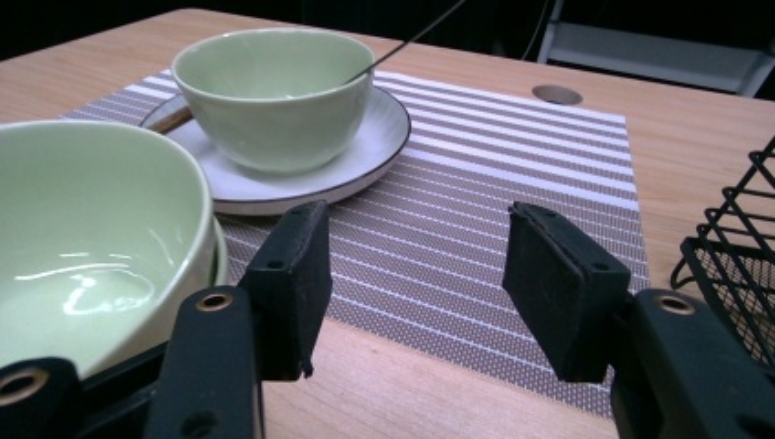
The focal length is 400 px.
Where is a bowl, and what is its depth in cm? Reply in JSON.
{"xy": [300, 66], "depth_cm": 29.5}
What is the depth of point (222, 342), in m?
0.06
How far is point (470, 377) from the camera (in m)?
0.17
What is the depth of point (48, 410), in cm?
4.7
